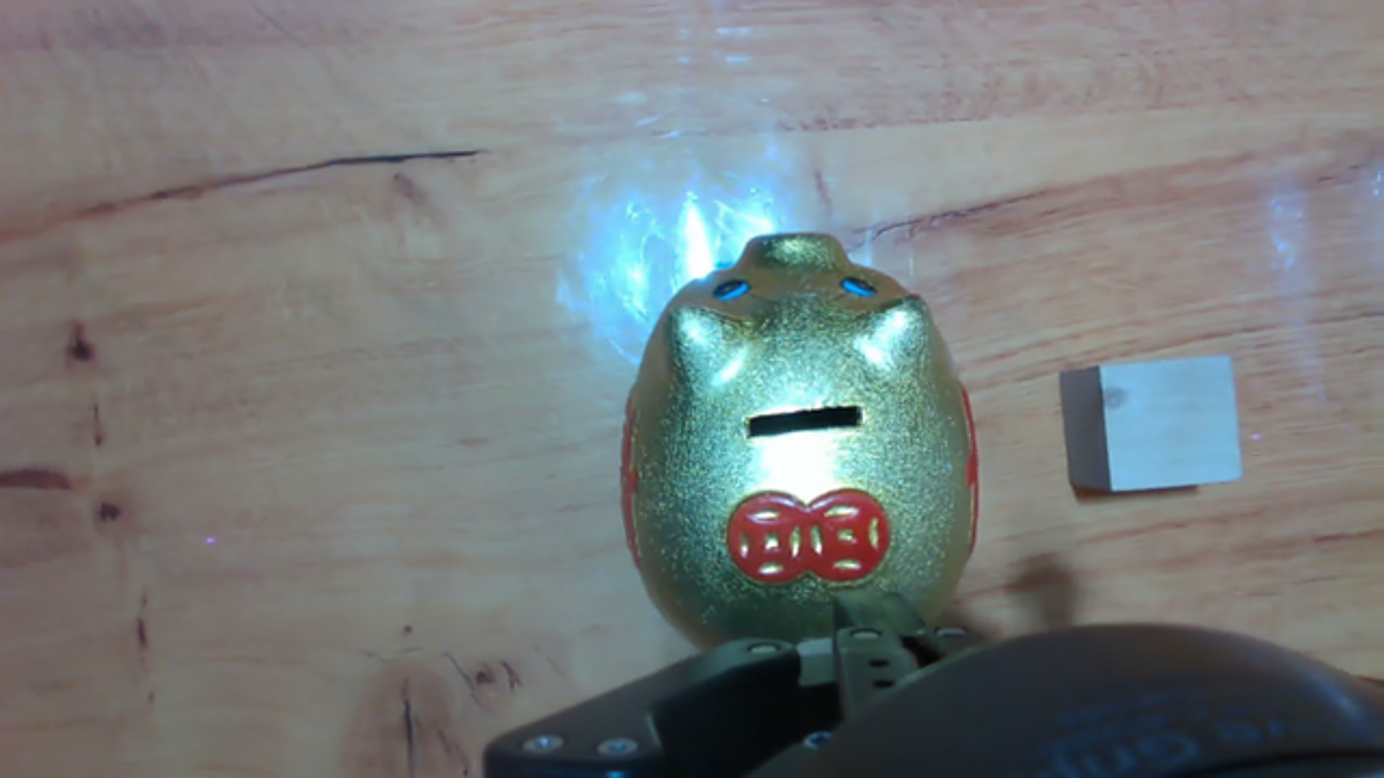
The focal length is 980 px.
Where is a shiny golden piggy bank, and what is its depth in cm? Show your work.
Pixel: (801, 452)
Edge pixels: (623, 448), (971, 424)
Span in the image = √((971 - 623)² + (448 - 424)²) = 349 px
Real span ≈ 12.0 cm
Depth = focal length × real span / span in the image = 980 × 12.0 / 349 = 33.7 cm
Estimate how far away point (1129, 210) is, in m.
0.427
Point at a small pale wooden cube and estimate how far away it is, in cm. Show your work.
Pixel: (1151, 420)
Edge pixels: (1145, 364), (1155, 486)
Span in the image = √((1155 - 1145)² + (486 - 364)²) = 122 px
Real span ≈ 4.7 cm
Depth = focal length × real span / span in the image = 980 × 4.7 / 122 = 37.8 cm
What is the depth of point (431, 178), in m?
0.432
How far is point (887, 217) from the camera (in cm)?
42.9
